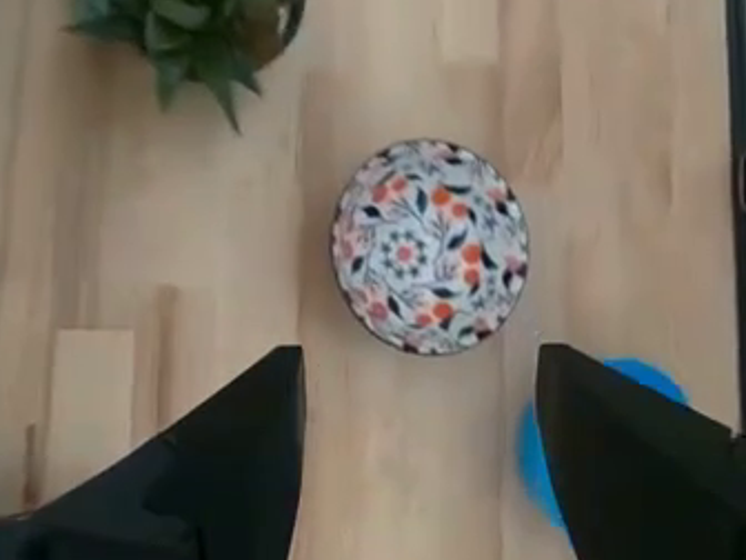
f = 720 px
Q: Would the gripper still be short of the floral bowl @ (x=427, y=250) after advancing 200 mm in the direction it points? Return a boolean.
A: True
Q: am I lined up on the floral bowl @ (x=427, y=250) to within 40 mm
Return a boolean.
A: False
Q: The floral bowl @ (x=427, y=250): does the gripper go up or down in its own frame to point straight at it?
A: Down
